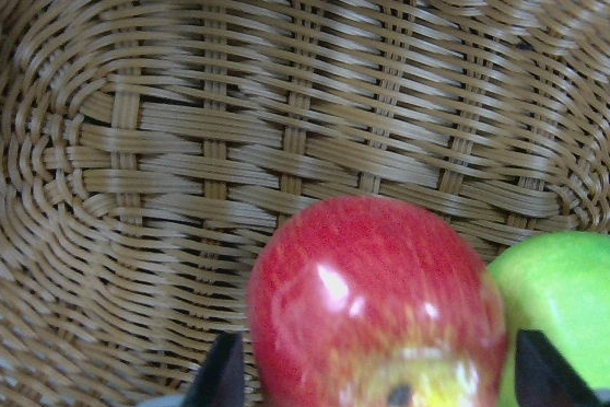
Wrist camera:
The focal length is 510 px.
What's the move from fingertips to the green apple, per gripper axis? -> Right: 6.8 cm, up: 2.0 cm, back: 0.6 cm
